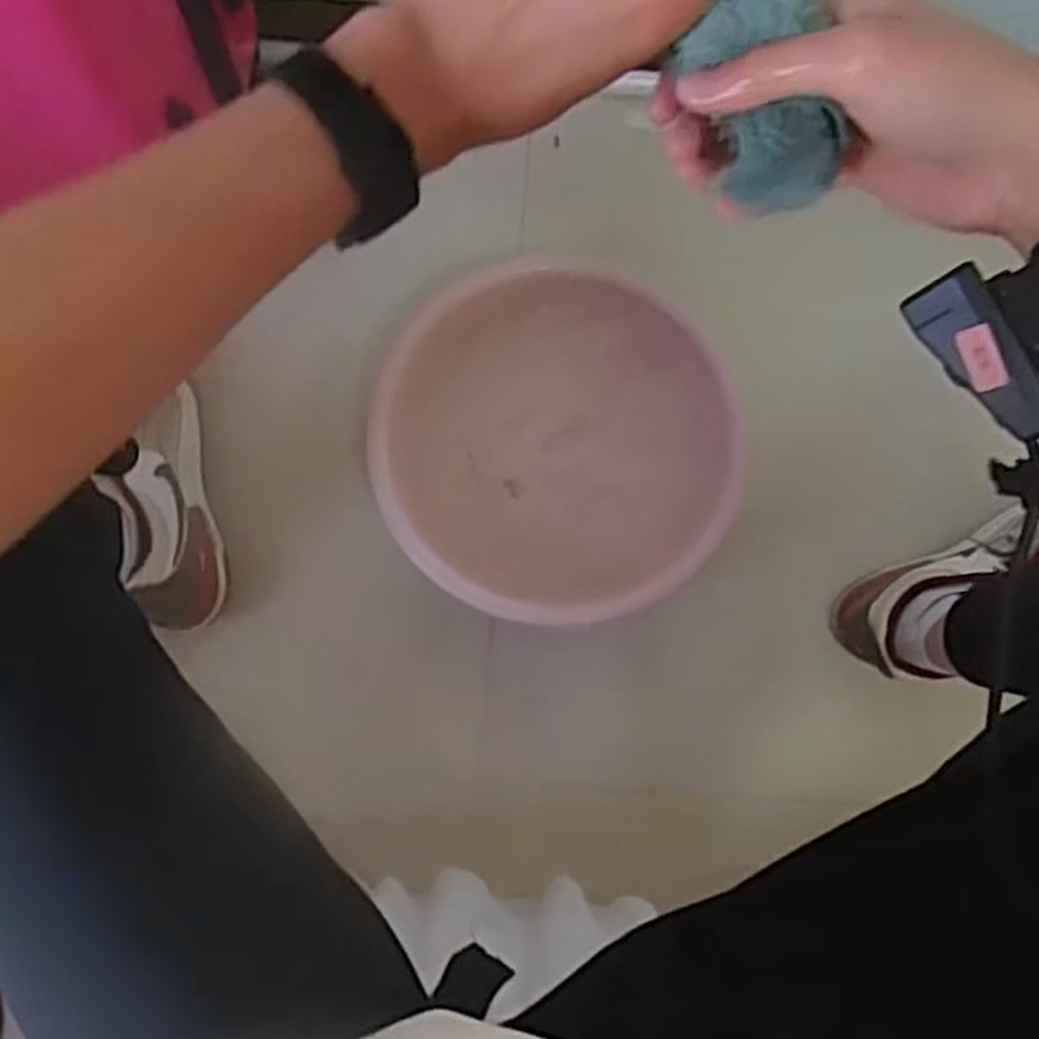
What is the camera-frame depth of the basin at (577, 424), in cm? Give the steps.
Opposite edges: (367, 446), (741, 446)
Actual size parallel to the image plane ≈ 37.1 cm
Size in the image = 741 − 367 = 374 px
Focal length ≈ 1000 px
Depth = focal length × actual size / size in the image = 1000 × 37.1 / 374 = 99.2 cm
